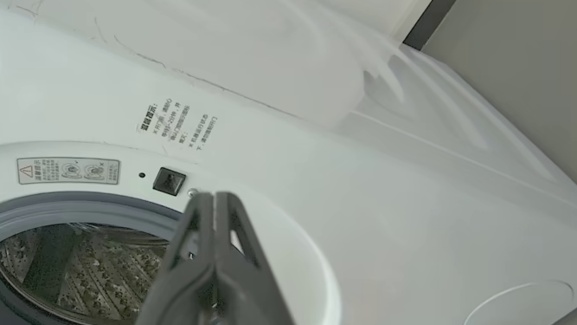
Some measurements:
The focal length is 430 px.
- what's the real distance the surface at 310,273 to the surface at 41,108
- 0.287 m.
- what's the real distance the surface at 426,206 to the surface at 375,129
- 0.076 m.
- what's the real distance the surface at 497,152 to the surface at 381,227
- 0.201 m.
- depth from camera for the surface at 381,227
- 0.375 m.
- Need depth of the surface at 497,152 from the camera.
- 0.500 m.
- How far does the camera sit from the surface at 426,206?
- 0.370 m.
